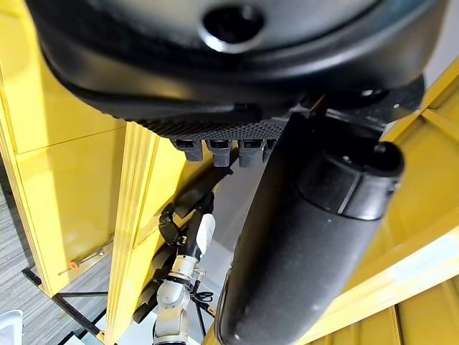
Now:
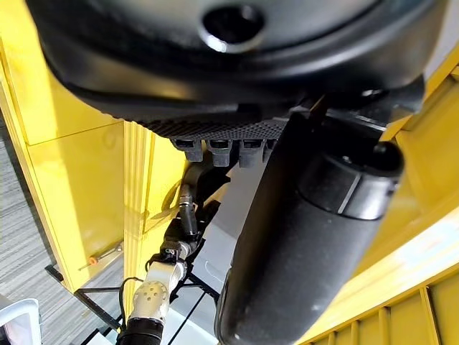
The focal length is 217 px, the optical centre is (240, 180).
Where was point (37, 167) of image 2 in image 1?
[24, 173]
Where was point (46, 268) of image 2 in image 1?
[23, 271]
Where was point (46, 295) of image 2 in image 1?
[22, 298]
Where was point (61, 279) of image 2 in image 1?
[39, 283]
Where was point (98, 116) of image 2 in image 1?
[90, 124]
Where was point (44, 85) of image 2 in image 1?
[37, 95]
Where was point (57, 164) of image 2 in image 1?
[44, 172]
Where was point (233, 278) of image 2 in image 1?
on the gripper
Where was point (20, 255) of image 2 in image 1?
out of view
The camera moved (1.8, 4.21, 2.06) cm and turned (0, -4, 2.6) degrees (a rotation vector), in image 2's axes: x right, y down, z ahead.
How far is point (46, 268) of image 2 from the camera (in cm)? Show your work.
Match in image 1: (23, 271)
Lens distortion: small
Without the rotation = (23, 271) rotated by (0, 4, -2.6) degrees = (55, 274)
Parallax in x = 55 - 46 = 9 px, too small to triangulate
Depth by eye ~ 98.0 cm
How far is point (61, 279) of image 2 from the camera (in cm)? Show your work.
Match in image 1: (39, 283)
Lens distortion: small
Without the rotation = (39, 283) rotated by (0, 4, -2.6) degrees = (70, 285)
Parallax in x = 70 - 61 = 9 px, too small to triangulate
Depth by eye ~ 107.5 cm
